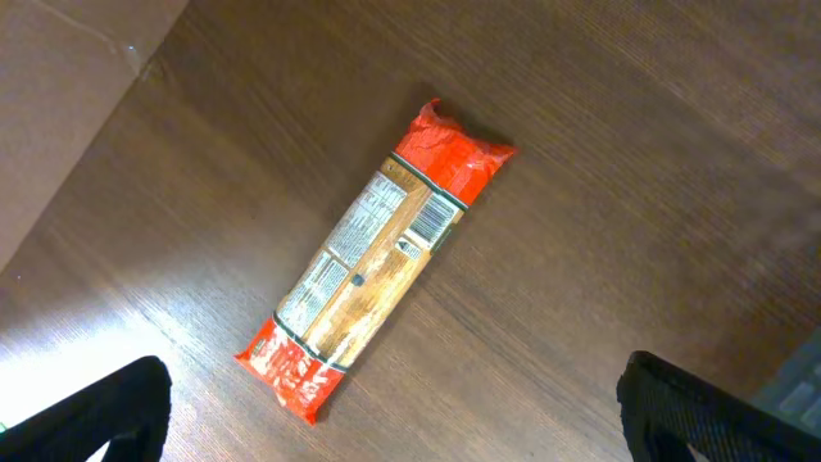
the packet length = 28.0 centimeters
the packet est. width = 8.3 centimeters
